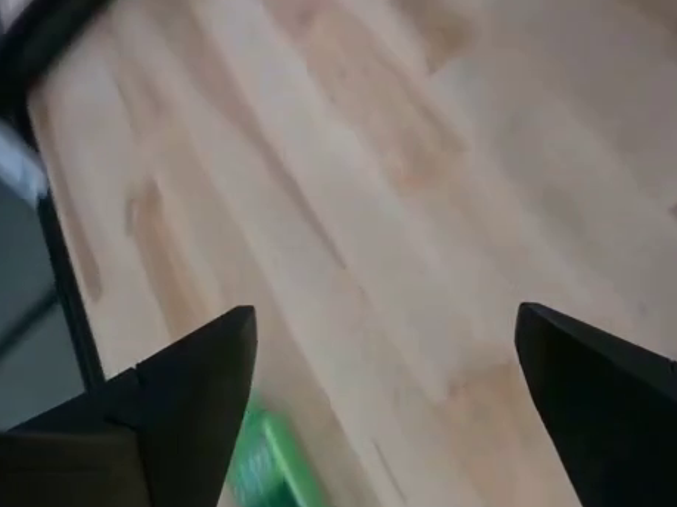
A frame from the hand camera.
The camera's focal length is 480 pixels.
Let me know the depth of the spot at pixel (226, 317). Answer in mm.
99 mm.
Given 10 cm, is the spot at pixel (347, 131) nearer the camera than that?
No.
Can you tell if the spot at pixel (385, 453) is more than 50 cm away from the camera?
No.
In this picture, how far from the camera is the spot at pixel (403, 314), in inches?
9.4 in.
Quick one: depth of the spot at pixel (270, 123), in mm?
306 mm.
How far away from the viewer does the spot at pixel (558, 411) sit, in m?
0.090 m.
